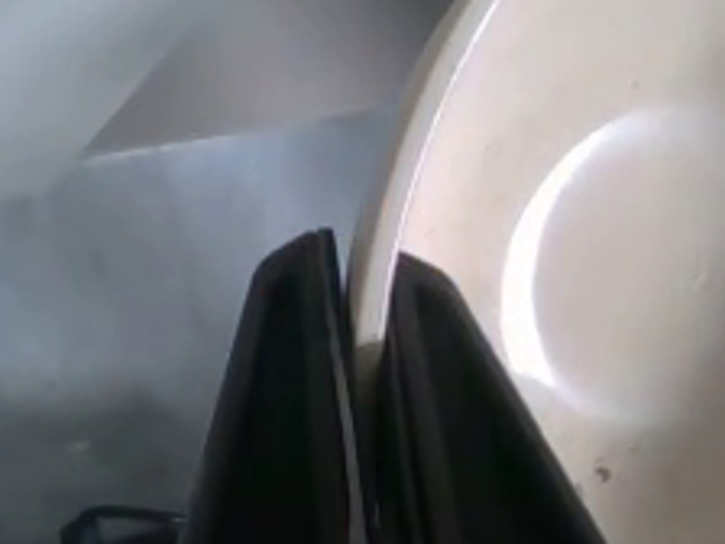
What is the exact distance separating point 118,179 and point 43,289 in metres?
0.10

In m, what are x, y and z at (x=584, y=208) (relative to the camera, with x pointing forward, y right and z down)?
(0.166, 0.034, -0.009)

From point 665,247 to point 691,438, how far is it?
3.2cm

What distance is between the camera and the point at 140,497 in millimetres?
775

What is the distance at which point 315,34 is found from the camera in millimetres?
731

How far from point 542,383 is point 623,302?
0.02 metres

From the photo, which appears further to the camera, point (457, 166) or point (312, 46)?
point (312, 46)

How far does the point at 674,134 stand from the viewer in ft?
0.54

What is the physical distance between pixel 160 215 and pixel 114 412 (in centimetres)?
15.2

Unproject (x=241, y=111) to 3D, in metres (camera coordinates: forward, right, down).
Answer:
(0.701, -0.082, -0.105)

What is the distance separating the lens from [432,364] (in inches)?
4.02

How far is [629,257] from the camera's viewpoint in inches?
6.68

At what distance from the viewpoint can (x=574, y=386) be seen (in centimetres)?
17.2

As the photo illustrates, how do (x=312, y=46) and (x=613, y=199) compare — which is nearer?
(x=613, y=199)

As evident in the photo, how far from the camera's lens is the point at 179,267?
0.80 m

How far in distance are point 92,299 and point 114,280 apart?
2.3cm

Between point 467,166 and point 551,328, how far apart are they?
37 mm

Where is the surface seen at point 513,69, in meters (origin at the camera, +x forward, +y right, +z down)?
(0.140, 0.019, -0.026)

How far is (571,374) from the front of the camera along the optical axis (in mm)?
172

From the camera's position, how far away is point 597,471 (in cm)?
17.3
